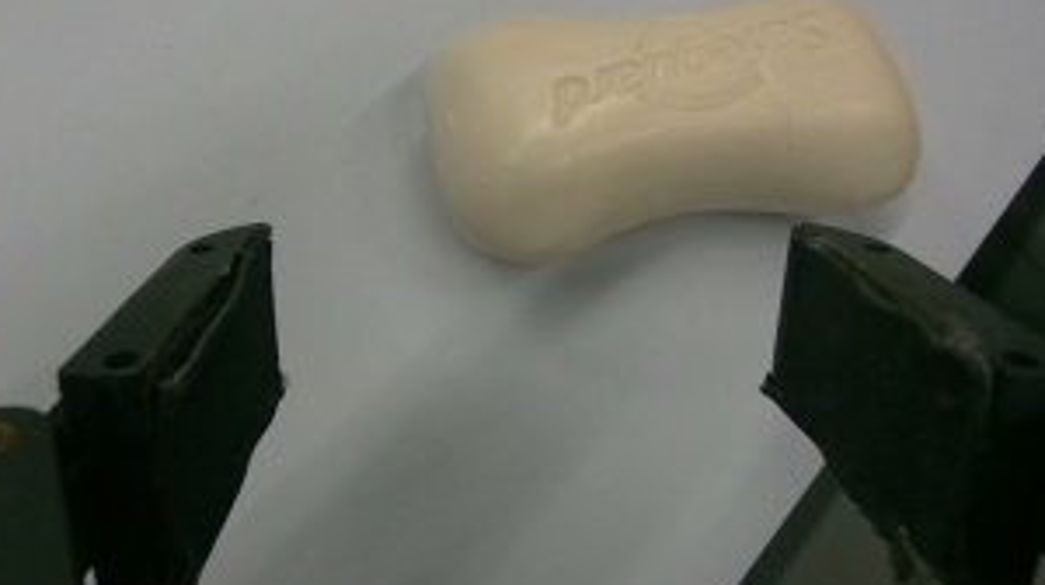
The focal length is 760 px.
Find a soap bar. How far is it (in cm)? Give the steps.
Location: (670, 120)
Edges: (429, 159), (899, 79)
Span in the image = sqrt((899 - 429)^2 + (159 - 79)^2) = 477 px
Real span ≈ 9.5 cm
Depth = focal length * real span / span in the image = 760 * 9.5 / 477 = 15.1 cm
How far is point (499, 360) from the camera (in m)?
0.144
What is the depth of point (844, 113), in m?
0.145
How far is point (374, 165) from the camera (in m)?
0.163
